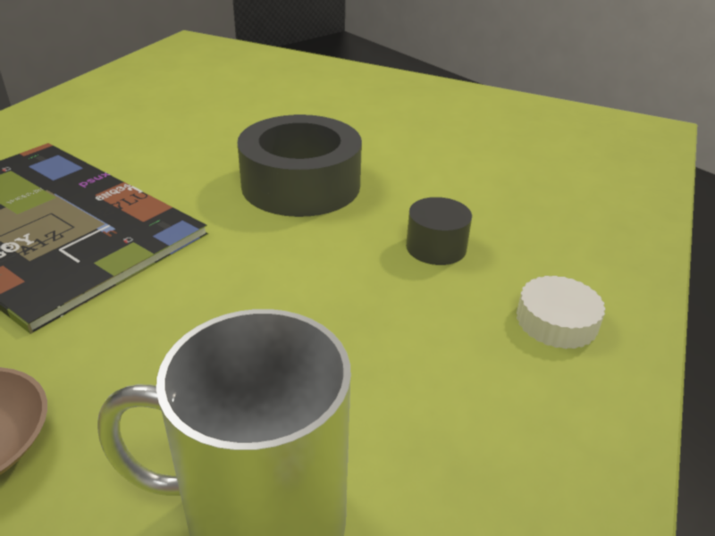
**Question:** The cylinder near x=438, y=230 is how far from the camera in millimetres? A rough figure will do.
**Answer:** 512

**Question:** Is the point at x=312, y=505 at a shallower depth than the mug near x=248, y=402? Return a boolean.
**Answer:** True

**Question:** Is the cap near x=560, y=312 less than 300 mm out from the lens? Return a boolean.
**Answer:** False

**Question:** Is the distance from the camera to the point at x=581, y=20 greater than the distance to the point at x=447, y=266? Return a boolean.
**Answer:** True

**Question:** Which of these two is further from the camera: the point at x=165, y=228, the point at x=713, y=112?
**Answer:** point at x=713, y=112

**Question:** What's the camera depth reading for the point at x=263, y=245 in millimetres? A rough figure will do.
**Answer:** 547

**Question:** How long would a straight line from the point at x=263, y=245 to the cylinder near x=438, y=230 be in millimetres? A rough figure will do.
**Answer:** 148

